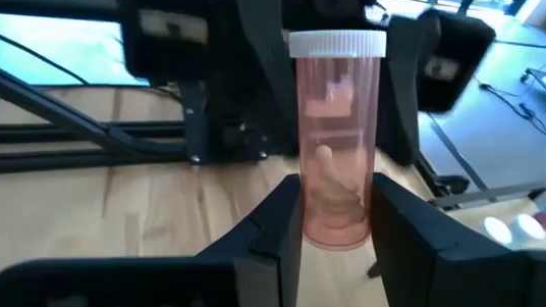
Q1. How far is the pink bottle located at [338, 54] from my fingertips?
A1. approx 4.6 cm

